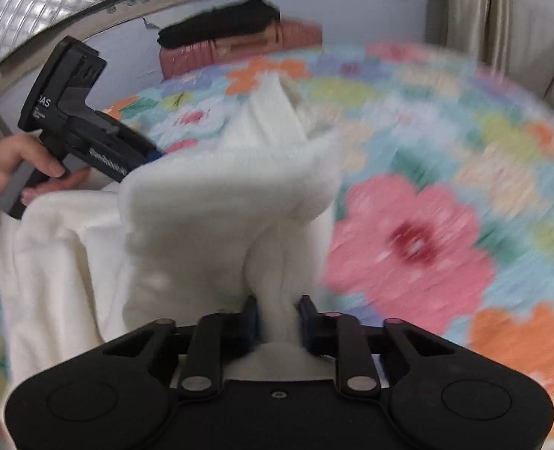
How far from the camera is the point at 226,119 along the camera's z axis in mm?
366

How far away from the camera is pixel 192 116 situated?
38.7 centimetres

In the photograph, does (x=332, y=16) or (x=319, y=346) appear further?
(x=332, y=16)

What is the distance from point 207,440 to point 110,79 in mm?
1028

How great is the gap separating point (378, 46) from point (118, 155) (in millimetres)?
705

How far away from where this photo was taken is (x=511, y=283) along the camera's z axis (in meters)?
0.164

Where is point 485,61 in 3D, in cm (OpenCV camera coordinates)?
(83.0, -67.5, 73.8)

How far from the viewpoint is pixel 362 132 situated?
0.315m

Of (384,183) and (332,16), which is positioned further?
(332,16)

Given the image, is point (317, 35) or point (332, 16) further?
point (332, 16)

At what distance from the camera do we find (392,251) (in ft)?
0.644

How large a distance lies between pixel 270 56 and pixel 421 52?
413 mm

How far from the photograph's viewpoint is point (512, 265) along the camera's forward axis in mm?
175

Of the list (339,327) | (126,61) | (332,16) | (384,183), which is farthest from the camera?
(332,16)

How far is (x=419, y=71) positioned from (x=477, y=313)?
530mm

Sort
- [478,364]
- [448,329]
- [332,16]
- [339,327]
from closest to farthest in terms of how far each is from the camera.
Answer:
[478,364] → [339,327] → [448,329] → [332,16]

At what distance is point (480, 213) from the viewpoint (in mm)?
217

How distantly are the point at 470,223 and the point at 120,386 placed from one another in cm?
26.9

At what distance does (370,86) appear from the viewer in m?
0.413

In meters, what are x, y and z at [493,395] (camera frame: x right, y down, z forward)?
(0.049, 0.038, 0.040)

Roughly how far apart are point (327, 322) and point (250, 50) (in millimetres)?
687

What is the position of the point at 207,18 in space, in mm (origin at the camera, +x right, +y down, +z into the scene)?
(-179, -536, 561)

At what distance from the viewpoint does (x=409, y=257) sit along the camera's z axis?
19.2 cm
